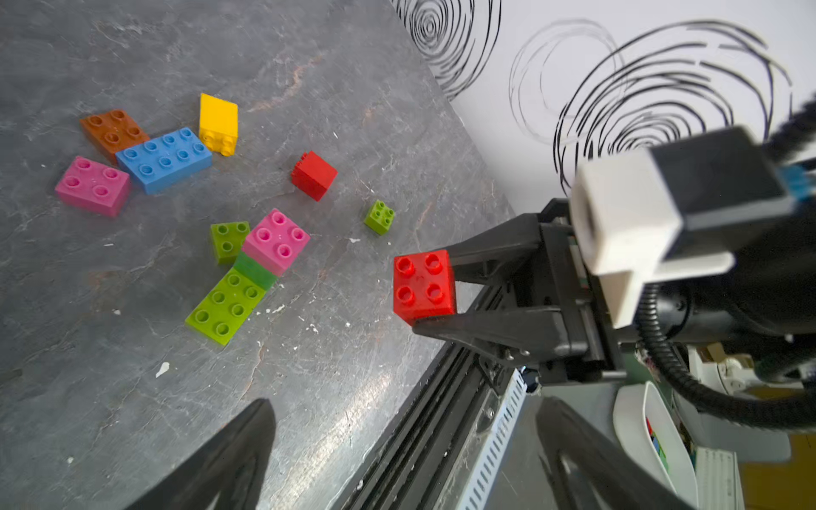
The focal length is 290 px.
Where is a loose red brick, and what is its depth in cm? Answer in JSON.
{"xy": [314, 176], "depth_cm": 33.4}
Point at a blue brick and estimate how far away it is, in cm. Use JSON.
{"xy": [163, 159], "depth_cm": 25.7}
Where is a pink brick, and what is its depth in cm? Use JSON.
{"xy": [92, 185], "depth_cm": 22.5}
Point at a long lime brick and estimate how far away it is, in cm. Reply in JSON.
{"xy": [225, 307], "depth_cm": 21.9}
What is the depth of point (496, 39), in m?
0.585
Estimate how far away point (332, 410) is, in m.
0.298
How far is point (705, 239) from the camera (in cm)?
8.6
